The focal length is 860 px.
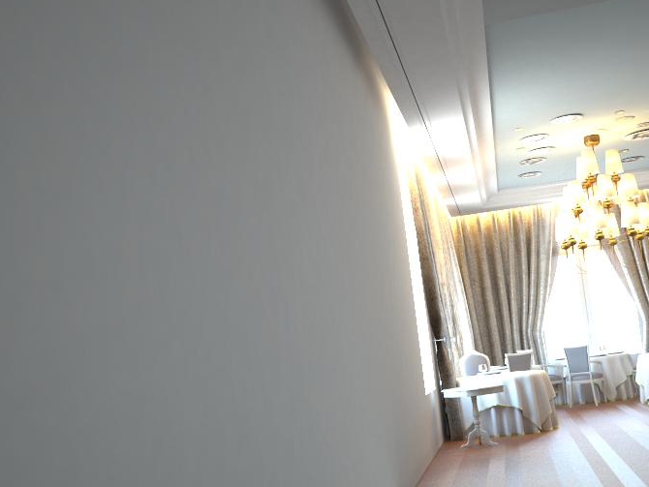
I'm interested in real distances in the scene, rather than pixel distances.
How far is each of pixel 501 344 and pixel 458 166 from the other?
6150 millimetres

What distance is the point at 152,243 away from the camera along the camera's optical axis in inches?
110

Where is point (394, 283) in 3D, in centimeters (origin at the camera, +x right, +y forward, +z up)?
(74, 906, -42)

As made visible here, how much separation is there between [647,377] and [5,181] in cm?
1418

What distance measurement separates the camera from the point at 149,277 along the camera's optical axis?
108 inches

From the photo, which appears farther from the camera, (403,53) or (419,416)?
(419,416)

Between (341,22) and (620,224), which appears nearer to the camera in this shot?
(341,22)

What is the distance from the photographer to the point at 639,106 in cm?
1214

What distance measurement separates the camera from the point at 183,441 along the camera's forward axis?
2814mm

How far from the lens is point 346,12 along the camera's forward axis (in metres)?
8.22

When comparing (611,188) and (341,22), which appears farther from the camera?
(611,188)

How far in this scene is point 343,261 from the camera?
624 cm

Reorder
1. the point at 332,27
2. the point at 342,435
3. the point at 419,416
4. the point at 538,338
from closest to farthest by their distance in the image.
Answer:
the point at 342,435 < the point at 332,27 < the point at 419,416 < the point at 538,338

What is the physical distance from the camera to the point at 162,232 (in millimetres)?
2899

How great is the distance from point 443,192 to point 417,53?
7.47m

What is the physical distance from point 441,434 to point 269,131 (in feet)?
27.1

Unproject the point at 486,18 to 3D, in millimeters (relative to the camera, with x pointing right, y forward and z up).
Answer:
(1535, 8331, 2126)

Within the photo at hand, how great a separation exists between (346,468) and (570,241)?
27.9 ft

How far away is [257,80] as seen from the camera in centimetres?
449

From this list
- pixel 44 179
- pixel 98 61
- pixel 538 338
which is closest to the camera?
pixel 44 179

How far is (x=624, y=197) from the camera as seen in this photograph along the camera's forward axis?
13119 mm

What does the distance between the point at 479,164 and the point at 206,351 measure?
11.0 m

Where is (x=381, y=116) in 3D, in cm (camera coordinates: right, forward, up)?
(64, 993, 144)
